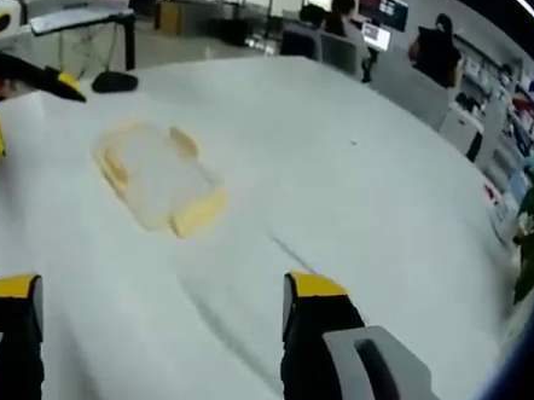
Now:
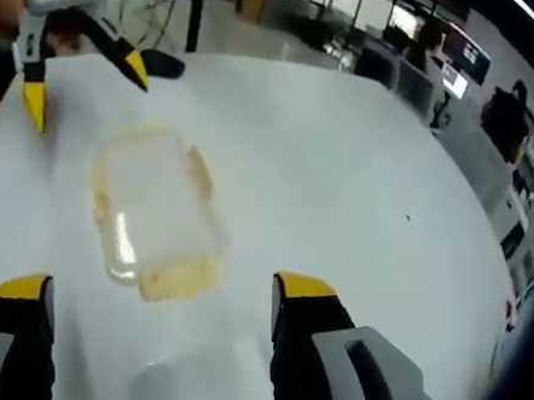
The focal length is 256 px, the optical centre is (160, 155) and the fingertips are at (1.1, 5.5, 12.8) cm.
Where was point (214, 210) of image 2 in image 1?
[205, 165]
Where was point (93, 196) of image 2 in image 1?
[105, 177]
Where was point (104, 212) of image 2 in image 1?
[123, 184]
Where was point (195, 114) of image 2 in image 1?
[161, 111]
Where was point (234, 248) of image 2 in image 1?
[230, 188]
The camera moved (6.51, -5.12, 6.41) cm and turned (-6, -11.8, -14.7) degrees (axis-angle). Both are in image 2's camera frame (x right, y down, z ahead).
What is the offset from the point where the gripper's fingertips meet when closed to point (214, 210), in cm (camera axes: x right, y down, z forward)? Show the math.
In image 1: (205, 165)
Lens distortion: small
Corrected for the turn = (205, 165) rotated by (6, 11.8, 14.7) degrees = (261, 157)
Parallax in y = 157 - 210 = -53 px
Pixels from centre = 157 - 155 = 2 px
Depth = (focal length * move down - pixels from centre * move ahead) / parallax = (256 * (-5.12) - 2 * 6.41) / (-53) = (-1310.72 - 12.82) / (-53) = -1323.54 / (-53) = 25.0 cm
Right of the camera ~ 5.4 cm
Down from the camera ~ 5.5 cm
From the fingertips = (right, down, depth) - fingertips = (5.4, 5.5, 25.0) - (1.1, 5.5, 12.8) = (4.3, 0.0, 12.2) cm
Between the fingers? no
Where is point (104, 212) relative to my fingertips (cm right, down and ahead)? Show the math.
In image 1: (123, 184)
Lens distortion: small
Corrected for the turn = (123, 184) rotated by (6, 11.8, 14.7) degrees = (173, 154)
Parallax in x = 173 - 104 = 69 px
Pixels from centre = 173 - 160 = 13 px
Depth = (focal length * move right - pixels from centre * move ahead) / parallax = (256 * 6.51 - 13 * 6.41) / 69 = (1666.56 - 83.33) / 69 = 1583.23 / 69 = 22.9 cm
Right of the camera ~ -5.2 cm
Down from the camera ~ 5.2 cm
From the fingertips = (right, down, depth) - fingertips = (-5.2, 5.2, 22.9) - (1.1, 5.5, 12.8) = (-6.3, -0.3, 10.1) cm
Between the fingers? no
